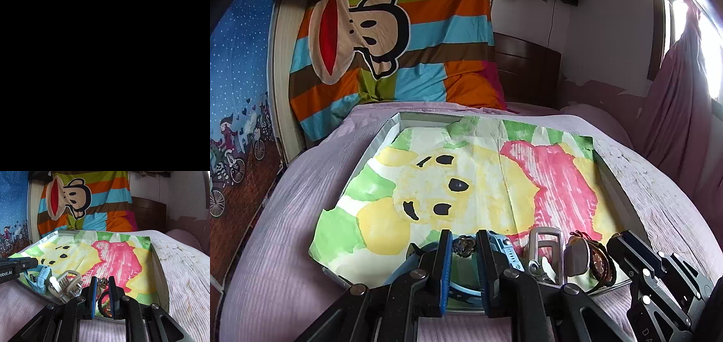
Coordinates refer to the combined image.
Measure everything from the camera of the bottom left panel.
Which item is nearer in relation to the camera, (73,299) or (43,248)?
(73,299)

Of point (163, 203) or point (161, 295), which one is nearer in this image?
point (161, 295)

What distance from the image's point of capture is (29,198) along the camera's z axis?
769mm

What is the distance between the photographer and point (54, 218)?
1026mm

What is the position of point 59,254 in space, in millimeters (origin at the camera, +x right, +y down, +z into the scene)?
(-131, -5, 264)

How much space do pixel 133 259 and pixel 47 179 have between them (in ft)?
4.596

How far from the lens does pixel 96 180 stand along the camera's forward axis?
112.4 centimetres

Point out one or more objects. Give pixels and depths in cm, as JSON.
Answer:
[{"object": "brassy charm", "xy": [102, 282], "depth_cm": 12.4}, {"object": "blue watch", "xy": [42, 277], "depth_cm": 13.6}]

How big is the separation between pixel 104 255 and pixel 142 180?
1.627m

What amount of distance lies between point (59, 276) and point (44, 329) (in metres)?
0.125

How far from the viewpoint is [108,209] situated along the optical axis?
116.2cm

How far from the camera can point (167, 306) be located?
0.375ft

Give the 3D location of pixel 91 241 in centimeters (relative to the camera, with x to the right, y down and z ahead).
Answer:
(-4.5, -4.8, 31.4)

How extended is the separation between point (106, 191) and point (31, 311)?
144.4 cm

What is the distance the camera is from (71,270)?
173 mm

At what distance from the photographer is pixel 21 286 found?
0.481ft

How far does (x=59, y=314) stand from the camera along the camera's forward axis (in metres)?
0.062

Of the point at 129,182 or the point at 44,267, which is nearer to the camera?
the point at 44,267
